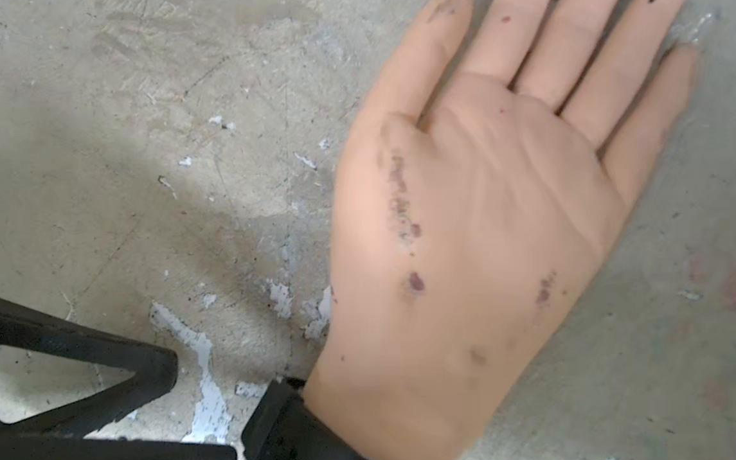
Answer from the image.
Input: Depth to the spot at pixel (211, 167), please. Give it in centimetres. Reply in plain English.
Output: Measured from the camera, the spot at pixel (211, 167) is 17.2 cm away.
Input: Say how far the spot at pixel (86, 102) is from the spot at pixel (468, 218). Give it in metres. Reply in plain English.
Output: The direct distance between the spot at pixel (86, 102) and the spot at pixel (468, 218) works out to 0.164 m.
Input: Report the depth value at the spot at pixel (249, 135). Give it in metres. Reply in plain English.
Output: The estimated depth of the spot at pixel (249, 135) from the camera is 0.174 m.
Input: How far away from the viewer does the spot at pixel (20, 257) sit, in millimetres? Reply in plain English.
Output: From the viewpoint of this photo, the spot at pixel (20, 257) is 166 mm away.
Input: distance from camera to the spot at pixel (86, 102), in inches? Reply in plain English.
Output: From the lens, the spot at pixel (86, 102) is about 6.9 in away.
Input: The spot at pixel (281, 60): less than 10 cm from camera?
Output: No.
